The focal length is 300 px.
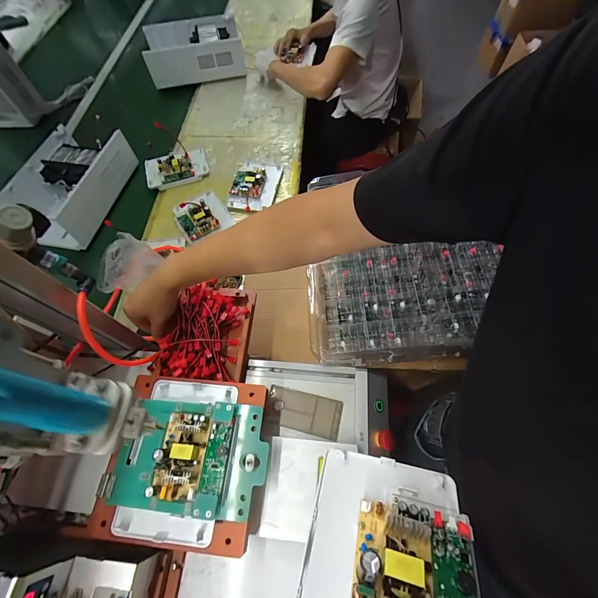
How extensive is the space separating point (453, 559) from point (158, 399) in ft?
1.276

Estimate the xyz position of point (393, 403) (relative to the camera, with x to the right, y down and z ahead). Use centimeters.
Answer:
(22.6, 25.0, 73.0)

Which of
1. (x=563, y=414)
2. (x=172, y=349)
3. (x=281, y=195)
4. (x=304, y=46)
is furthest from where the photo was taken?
(x=304, y=46)

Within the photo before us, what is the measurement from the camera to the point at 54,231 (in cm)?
84.5

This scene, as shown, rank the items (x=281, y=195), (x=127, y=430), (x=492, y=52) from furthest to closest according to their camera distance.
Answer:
(x=492, y=52) > (x=281, y=195) > (x=127, y=430)

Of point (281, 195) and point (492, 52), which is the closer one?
point (281, 195)

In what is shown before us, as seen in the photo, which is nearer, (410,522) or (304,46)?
(410,522)

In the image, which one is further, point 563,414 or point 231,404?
point 231,404

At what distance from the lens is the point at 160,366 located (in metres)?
0.502

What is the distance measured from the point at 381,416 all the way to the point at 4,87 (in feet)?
4.895

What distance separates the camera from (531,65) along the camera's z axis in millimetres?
185

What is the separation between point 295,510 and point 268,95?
1.229 m

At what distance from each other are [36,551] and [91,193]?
0.769m

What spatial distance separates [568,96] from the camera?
175 mm

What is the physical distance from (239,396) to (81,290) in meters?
0.255

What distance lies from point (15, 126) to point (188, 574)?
152.7 centimetres

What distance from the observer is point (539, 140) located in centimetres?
19.3

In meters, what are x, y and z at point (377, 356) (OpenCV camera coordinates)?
(0.126, 0.092, 0.486)

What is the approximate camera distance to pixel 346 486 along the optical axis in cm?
29.9

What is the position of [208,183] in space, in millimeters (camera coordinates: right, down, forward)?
(-267, -342, 902)

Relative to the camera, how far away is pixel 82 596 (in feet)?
1.097

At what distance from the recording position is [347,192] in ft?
1.096

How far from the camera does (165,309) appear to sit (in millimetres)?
478
